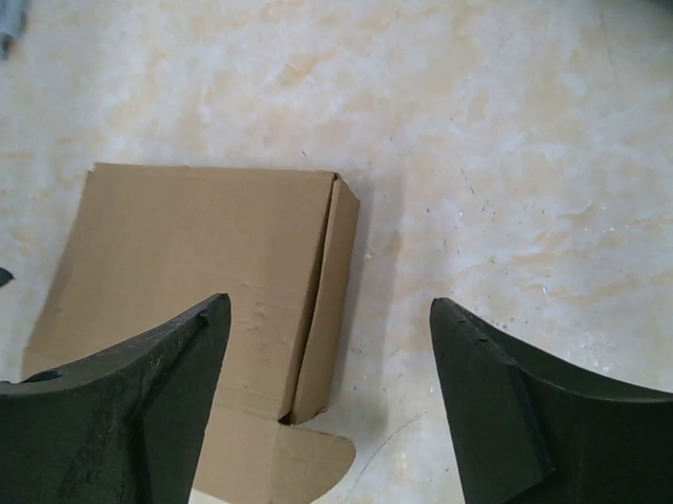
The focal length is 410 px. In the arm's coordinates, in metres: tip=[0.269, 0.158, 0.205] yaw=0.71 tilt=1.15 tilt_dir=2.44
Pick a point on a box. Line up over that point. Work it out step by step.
Box: pixel (164, 236)
Where the gripper would land: (413, 338)
Error right in the picture ≈ -0.195 m
Error up in the picture ≈ 0.085 m
Picture right, in the arm's axes = (cos(yaw), sin(yaw)) = (cos(0.71), sin(0.71)) = (0.758, 0.652)
Picture up, in the arm's axes = (-sin(yaw), cos(yaw)) = (-0.652, 0.758)
Move = error right × picture right + error up × picture up = -0.195 × (0.758, 0.652) + 0.085 × (-0.652, 0.758) = (-0.203, -0.063) m
Goal = tip + move = (0.269, 0.158) + (-0.203, -0.063) = (0.066, 0.095) m
Length of the move = √((-0.203)² + (-0.063)²) = 0.213 m
Lined up to begin with (within 0.02 m)? 0.213 ≥ 0.02, so no
